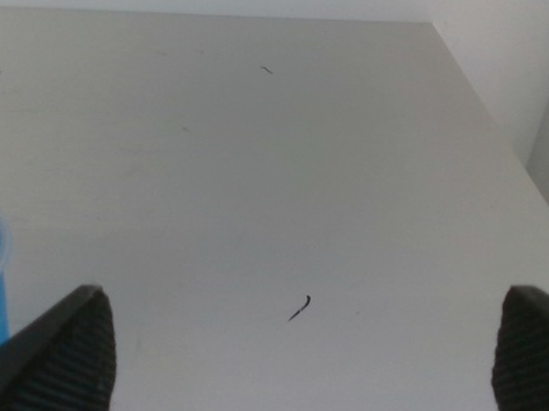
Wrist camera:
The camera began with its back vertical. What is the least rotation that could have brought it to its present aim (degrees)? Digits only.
37
